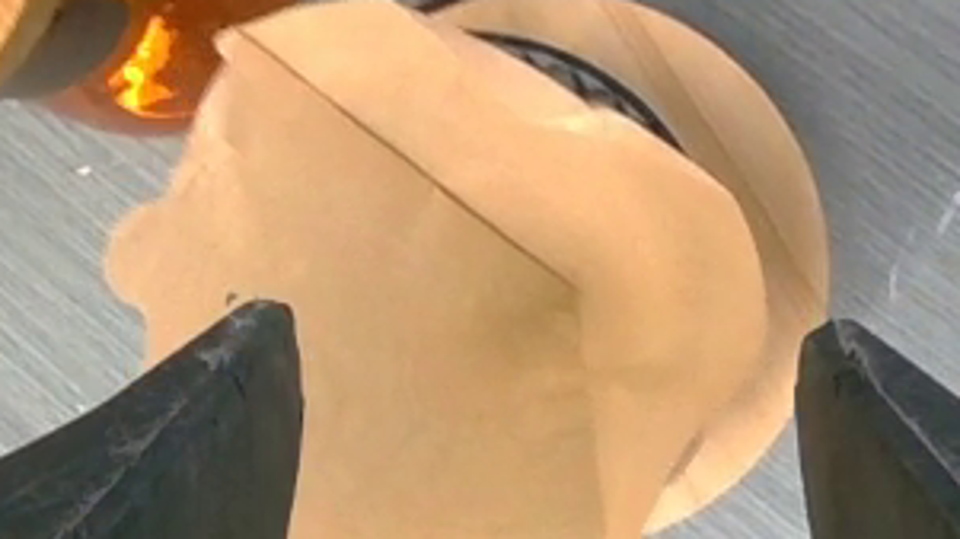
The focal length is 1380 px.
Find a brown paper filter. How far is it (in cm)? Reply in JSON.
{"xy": [416, 237], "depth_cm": 25.9}
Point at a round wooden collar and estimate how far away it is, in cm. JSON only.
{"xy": [594, 27], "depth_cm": 29.3}
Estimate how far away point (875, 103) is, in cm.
37.4
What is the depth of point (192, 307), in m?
0.232
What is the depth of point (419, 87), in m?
0.229
